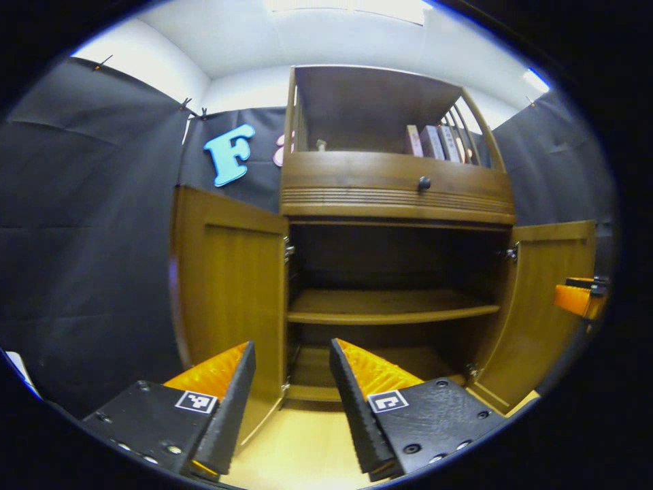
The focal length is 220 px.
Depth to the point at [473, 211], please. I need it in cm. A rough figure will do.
~37 centimetres.

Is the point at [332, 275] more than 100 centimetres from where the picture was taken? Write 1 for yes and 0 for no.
0

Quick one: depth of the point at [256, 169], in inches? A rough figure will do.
~33 inches.

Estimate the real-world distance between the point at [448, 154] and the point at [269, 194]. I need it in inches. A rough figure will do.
~27 inches.

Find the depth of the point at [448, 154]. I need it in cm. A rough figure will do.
~58 centimetres.

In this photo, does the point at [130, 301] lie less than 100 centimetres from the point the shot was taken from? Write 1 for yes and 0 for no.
1

